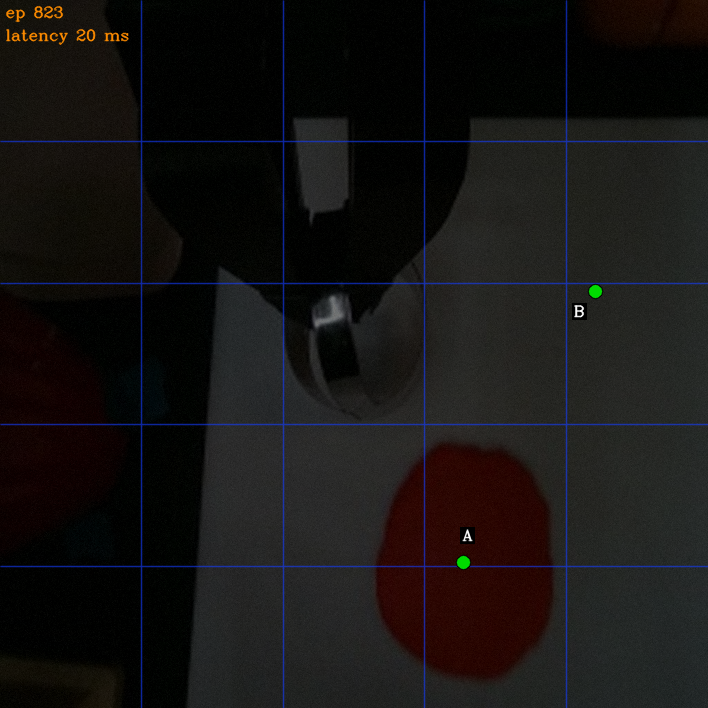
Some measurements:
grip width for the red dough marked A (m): 0.08
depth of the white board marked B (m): 0.21
